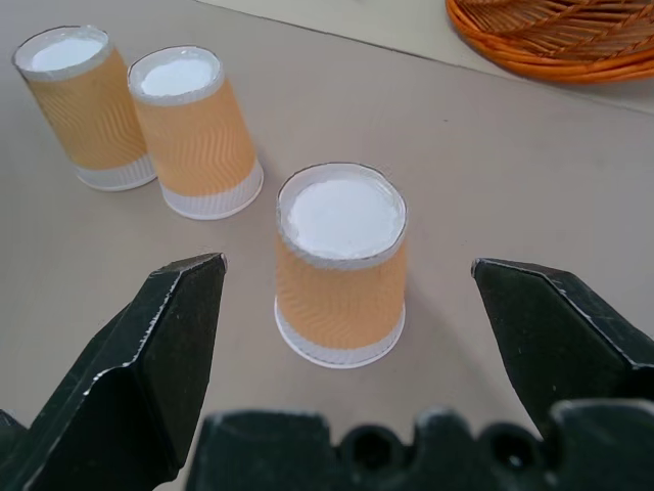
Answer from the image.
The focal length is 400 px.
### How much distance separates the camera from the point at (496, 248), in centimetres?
24.1 centimetres

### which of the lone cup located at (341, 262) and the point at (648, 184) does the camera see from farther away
The point at (648, 184)

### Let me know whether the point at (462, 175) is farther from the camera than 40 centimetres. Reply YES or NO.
NO

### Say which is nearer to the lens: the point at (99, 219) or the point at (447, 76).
The point at (99, 219)

